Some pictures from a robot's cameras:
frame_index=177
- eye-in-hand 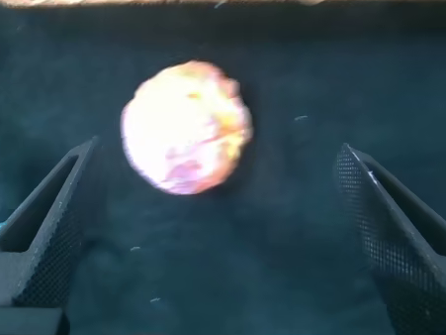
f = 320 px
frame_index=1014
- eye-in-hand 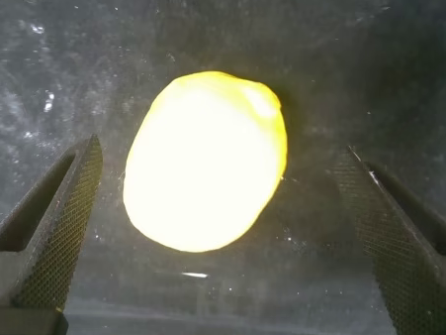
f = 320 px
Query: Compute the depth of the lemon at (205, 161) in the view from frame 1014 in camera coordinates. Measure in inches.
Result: Roughly 4.4 in.
